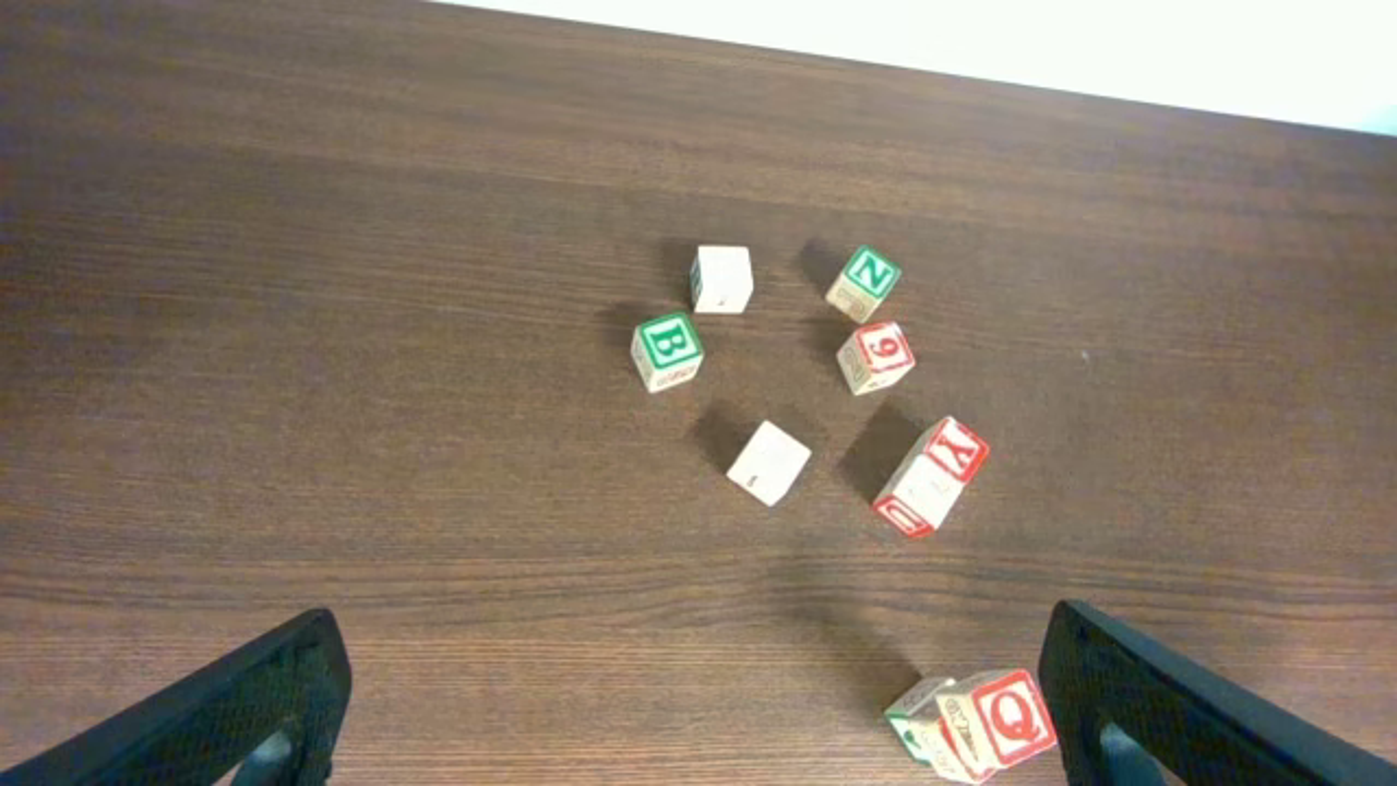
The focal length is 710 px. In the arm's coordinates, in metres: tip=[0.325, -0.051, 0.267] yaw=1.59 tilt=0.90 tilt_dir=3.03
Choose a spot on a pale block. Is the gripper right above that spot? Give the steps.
Pale block: at (769, 466)
Where the gripper would land: (601, 695)
Error right in the picture ≈ 0.080 m
Error up in the picture ≈ 0.114 m
Picture right, in the arm's axes = (cos(yaw), sin(yaw)) = (cos(1.59), sin(1.59)) = (-0.019, 1.000)
Picture up, in the arm's axes = (-sin(yaw), cos(yaw)) = (-1.000, -0.019)
Move = error right × picture right + error up × picture up = 0.080 × (-0.019, 1.000) + 0.114 × (-1.000, -0.019) = (-0.116, 0.078) m
New position = tip + move = (0.325, -0.051) + (-0.116, 0.078) = (0.209, 0.027) m
Length of the move = √((-0.116)² + 0.078²) = 0.140 m
Lined up (within 0.02 m)? 0.140 ≥ 0.02, so no
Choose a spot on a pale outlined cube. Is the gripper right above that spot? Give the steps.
Pale outlined cube: at (666, 348)
Where the gripper would land: (601, 695)
Error right in the picture ≈ 0.023 m
Error up in the picture ≈ 0.179 m
Picture right, in the arm's axes = (cos(yaw), sin(yaw)) = (cos(1.59), sin(1.59)) = (-0.019, 1.000)
Picture up, in the arm's axes = (-sin(yaw), cos(yaw)) = (-1.000, -0.019)
Move = error right × picture right + error up × picture up = 0.023 × (-0.019, 1.000) + 0.179 × (-1.000, -0.019) = (-0.179, 0.020) m
New position = tip + move = (0.325, -0.051) + (-0.179, 0.020) = (0.146, -0.031) m
Length of the move = √((-0.179)² + 0.020²) = 0.180 m
Lined up (within 0.02 m)? 0.180 ≥ 0.02, so no
